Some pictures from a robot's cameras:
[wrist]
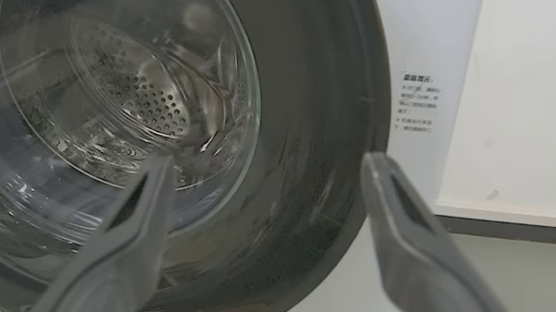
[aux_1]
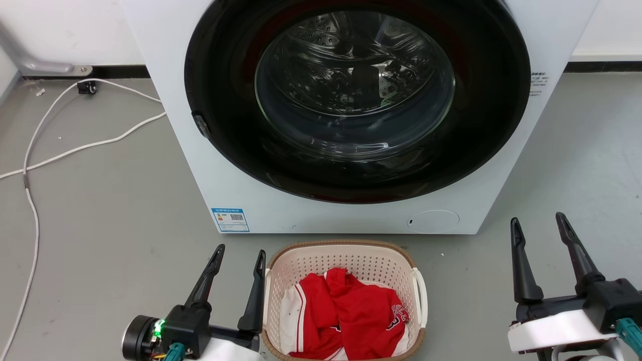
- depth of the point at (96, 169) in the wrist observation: 48.5 centimeters.
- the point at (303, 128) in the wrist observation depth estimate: 36.1 centimeters.
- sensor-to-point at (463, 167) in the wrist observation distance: 103.1 centimeters.
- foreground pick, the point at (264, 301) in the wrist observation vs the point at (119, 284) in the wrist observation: The point at (119, 284) in the wrist observation.
